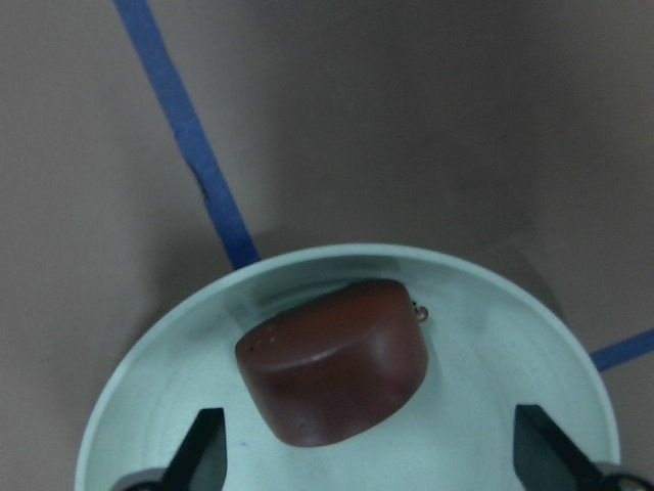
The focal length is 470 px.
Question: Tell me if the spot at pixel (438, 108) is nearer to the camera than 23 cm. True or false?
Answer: true

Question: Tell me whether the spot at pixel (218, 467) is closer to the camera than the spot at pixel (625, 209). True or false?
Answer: true

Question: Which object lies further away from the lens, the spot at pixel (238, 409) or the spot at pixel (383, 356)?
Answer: the spot at pixel (238, 409)

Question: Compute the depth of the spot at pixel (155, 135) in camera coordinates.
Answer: 16.3 cm

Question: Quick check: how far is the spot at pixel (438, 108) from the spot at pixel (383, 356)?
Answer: 8.8 cm

